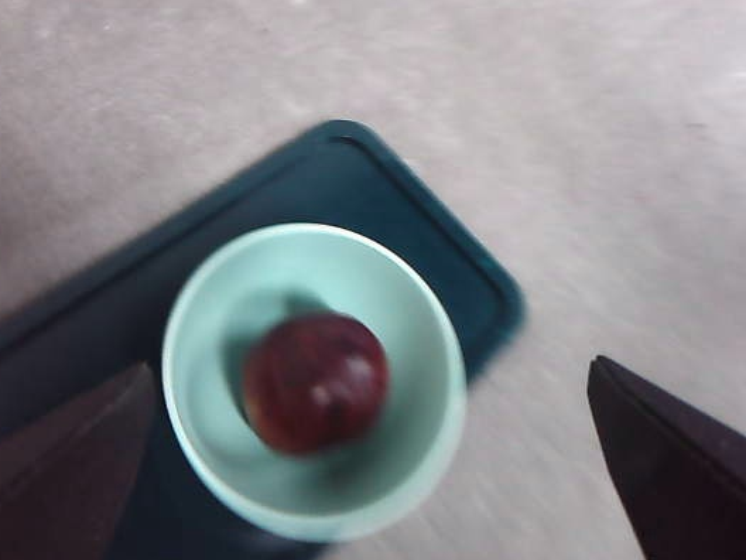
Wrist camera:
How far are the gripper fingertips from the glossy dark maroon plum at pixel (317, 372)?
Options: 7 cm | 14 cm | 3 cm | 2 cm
14 cm
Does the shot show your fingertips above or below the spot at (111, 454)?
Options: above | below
above
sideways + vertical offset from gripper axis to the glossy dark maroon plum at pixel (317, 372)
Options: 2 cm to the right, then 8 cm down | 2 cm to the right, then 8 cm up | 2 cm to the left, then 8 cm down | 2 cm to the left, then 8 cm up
2 cm to the left, then 8 cm down
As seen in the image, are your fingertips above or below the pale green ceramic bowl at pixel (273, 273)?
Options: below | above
below
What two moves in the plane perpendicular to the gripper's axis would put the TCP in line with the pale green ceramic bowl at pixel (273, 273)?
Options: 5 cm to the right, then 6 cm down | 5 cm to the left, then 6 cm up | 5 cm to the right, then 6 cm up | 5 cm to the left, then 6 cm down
5 cm to the left, then 6 cm down
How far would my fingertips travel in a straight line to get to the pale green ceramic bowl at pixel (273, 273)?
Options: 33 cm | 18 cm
18 cm
